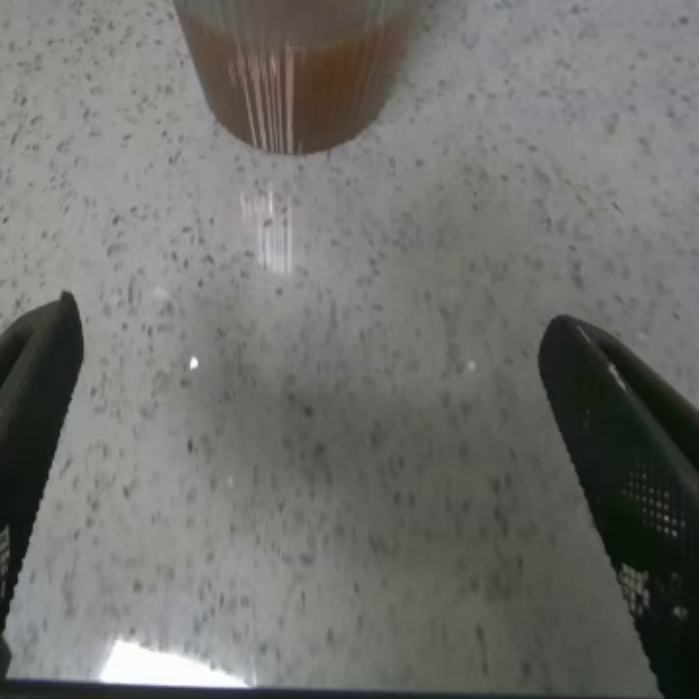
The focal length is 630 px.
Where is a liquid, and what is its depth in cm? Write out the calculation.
Position in the image: (296, 88)
Endpoints: (199, 76), (393, 76)
Size in the image = 393 - 199 = 194 px
Physical size ≈ 6.2 cm
Depth = focal length × physical size / size in the image = 630 × 6.2 / 194 = 20.1 cm
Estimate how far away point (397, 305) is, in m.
0.21
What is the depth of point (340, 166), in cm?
22.6
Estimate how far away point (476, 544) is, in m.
0.19
